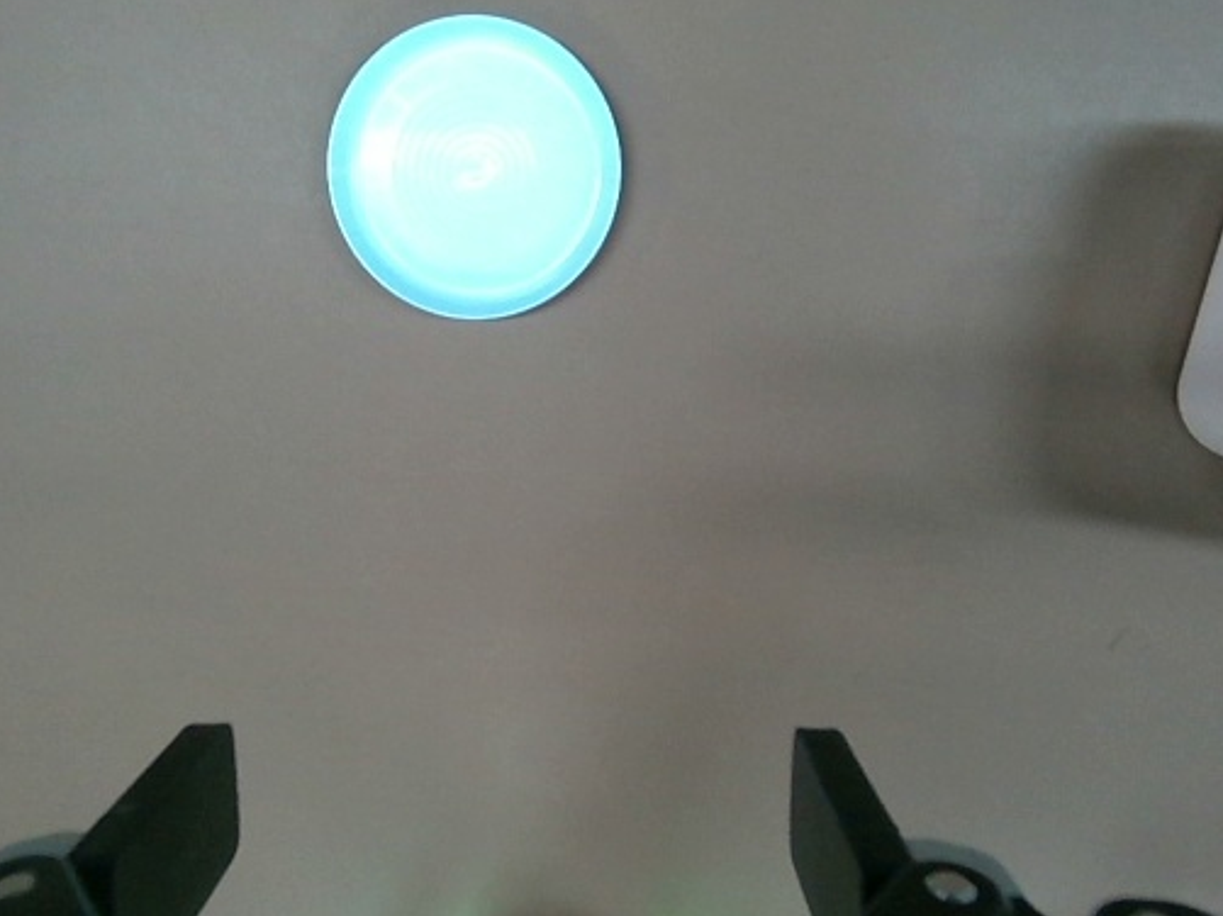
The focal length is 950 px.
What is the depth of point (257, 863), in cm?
72.0
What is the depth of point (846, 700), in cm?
66.5
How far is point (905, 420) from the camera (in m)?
0.62
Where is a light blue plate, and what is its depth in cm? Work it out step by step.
Position in the image: (476, 140)
Endpoints: (473, 15), (473, 317)
Apparent span = 317 - 15 = 302 px
True span: about 18.5 cm
Depth = focal length * true span / apparent span = 950 * 18.5 / 302 = 58.2 cm
